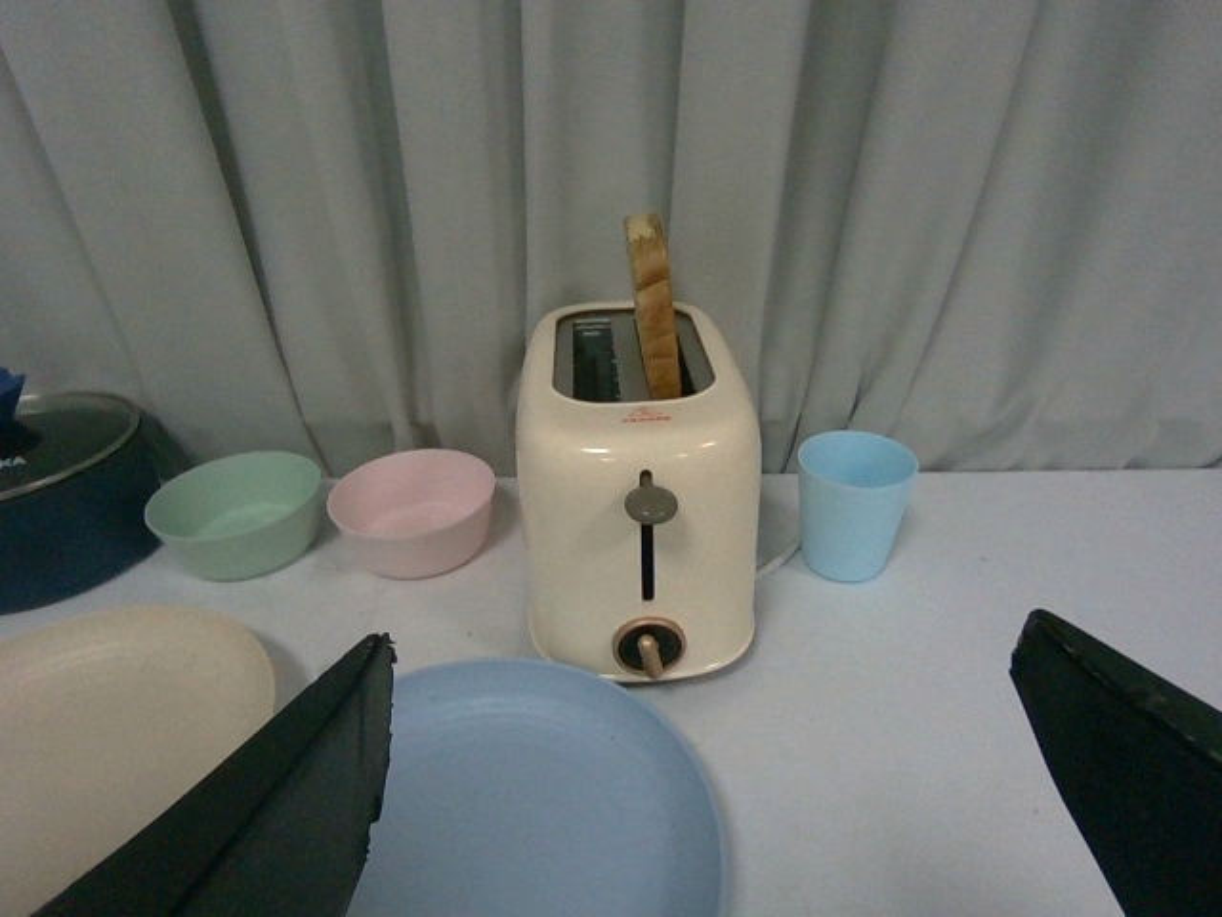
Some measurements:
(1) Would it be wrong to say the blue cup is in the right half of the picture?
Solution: No
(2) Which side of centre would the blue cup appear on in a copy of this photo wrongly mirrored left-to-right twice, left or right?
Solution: Right
